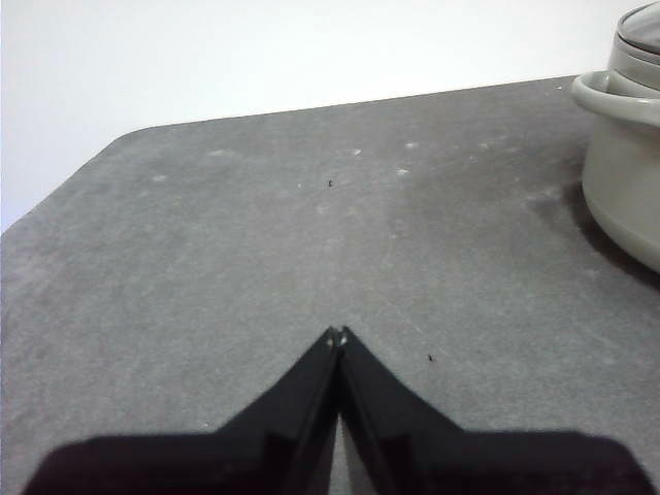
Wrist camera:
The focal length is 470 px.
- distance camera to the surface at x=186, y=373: 11.4 in
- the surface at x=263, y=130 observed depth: 26.4 in
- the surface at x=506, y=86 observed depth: 27.0 in
